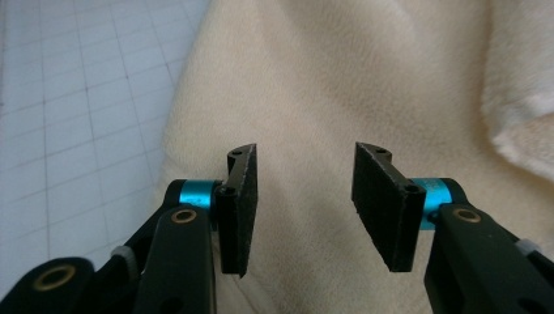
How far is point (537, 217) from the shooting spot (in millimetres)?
123

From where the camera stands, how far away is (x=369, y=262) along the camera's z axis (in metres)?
0.117

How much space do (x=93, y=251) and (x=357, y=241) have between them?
0.111 m

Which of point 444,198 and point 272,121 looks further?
point 272,121

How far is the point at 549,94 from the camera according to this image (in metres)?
0.142

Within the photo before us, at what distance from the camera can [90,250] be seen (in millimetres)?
118

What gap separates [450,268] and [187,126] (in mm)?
116

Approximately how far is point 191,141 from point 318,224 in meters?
0.068

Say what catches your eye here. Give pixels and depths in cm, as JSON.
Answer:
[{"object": "towel", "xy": [314, 79], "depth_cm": 15.5}]

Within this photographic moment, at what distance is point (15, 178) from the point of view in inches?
5.34

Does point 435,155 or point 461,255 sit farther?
point 435,155

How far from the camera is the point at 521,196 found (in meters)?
0.127

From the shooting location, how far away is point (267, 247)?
0.397ft

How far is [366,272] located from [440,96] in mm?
103

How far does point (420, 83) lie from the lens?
155 mm

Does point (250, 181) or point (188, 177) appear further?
point (188, 177)

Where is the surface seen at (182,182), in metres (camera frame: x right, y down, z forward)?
(-0.027, 0.007, 0.082)

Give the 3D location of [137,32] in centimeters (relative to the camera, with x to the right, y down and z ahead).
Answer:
(-9.2, -8.3, 18.8)
